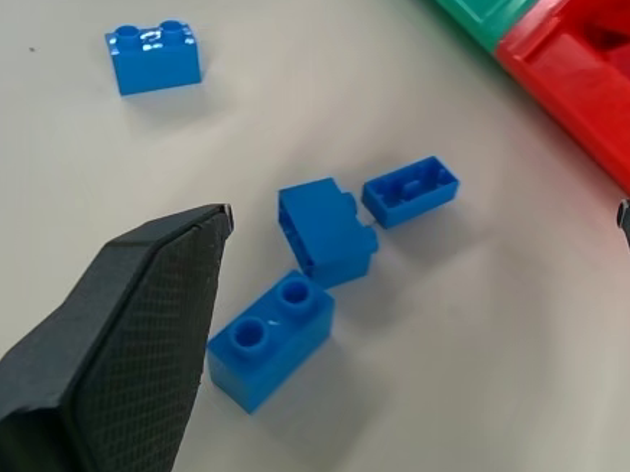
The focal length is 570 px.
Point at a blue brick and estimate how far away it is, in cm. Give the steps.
Position in the image: (255, 354)
Opposite edges: (221, 387), (320, 288)
Size in pixels = √((320 - 221)² + (387 - 288)²) = 140 px
Actual size ≈ 3.5 cm
Depth = focal length × actual size / size in pixels = 570 × 3.5 / 140 = 14.2 cm
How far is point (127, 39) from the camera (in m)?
0.215
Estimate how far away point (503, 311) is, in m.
0.184
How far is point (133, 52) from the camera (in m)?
0.216
